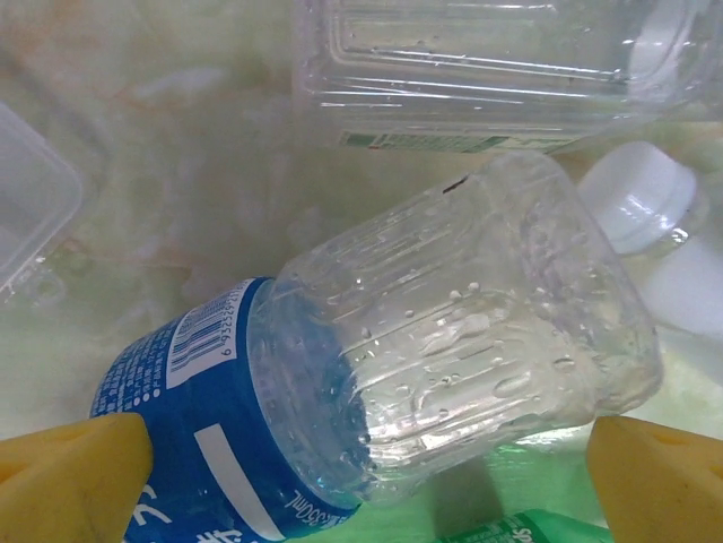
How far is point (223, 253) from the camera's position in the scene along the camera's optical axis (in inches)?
5.95

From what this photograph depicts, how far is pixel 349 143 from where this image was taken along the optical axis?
15.2 centimetres

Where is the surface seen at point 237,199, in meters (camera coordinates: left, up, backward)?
(0.042, 0.024, -0.150)

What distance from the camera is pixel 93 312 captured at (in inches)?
5.83

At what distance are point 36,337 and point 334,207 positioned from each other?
0.357 ft

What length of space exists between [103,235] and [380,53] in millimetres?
111

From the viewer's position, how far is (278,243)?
0.15 metres

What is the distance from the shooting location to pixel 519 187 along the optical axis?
0.09 meters

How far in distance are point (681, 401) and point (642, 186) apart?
0.11 meters

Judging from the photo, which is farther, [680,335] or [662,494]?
[680,335]

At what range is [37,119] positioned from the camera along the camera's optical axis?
0.14 meters

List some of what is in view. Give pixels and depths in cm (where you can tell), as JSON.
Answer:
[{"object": "blue label", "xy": [224, 410], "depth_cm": 8.7}, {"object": "clear rectangular container", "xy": [486, 68]}]

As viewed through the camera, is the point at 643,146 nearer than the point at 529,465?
Yes

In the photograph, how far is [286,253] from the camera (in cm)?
15.3

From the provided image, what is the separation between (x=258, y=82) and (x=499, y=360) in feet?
0.39

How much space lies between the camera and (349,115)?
0.15 m

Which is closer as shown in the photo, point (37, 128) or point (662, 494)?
point (662, 494)

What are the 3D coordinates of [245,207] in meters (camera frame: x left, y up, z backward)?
(0.039, 0.021, -0.150)
